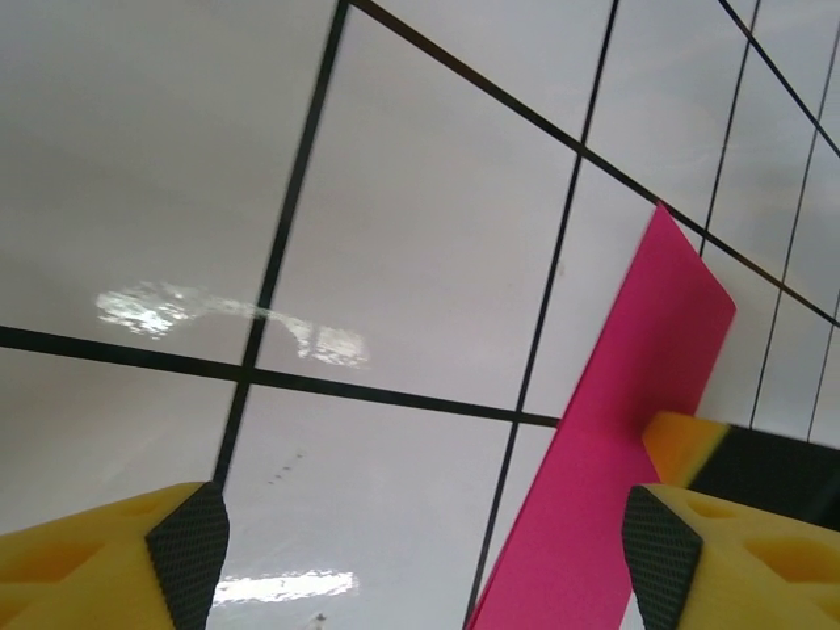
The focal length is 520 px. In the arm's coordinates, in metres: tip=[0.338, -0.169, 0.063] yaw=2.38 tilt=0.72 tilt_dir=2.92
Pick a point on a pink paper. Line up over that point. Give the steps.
Pink paper: at (561, 576)
Going straight down, the gripper lands at: (299, 427)
Gap right in the picture ≈ 0.111 m
Gap up in the picture ≈ -0.086 m
Picture right, in the arm's axes = (cos(yaw), sin(yaw)) = (cos(2.38), sin(2.38)) = (-0.724, 0.690)
Picture up, in the arm's axes = (-sin(yaw), cos(yaw)) = (-0.690, -0.724)
Move = gap right × picture right + gap up × picture up = 0.111 × (-0.724, 0.690) + (-0.086) × (-0.690, -0.724) = (-0.021, 0.139) m
Target = tip + move = (0.338, -0.169) + (-0.021, 0.139) = (0.317, -0.030) m
Length of the move = √((-0.021)² + 0.139²) = 0.141 m
Lined up to begin with (within 0.02 m)? 0.141 ≥ 0.02, so no
